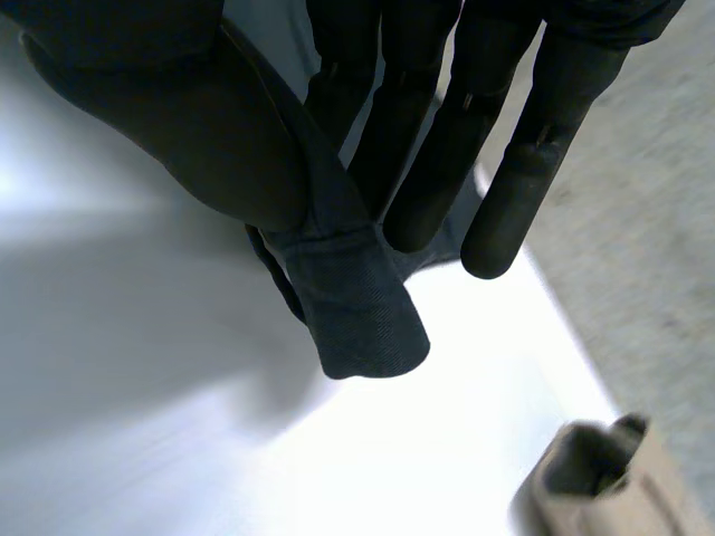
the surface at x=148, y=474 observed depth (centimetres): 13.0
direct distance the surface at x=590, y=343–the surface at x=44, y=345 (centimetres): 61.5
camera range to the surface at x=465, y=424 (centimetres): 27.0
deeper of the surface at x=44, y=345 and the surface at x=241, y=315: surface at x=241, y=315
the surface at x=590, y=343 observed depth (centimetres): 58.2
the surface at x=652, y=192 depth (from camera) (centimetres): 52.0
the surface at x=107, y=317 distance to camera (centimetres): 14.3
